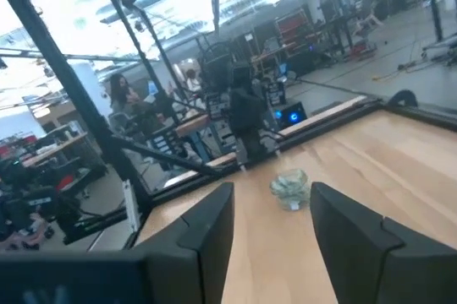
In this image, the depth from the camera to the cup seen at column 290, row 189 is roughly 474 mm.
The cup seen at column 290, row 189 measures 64 mm across.
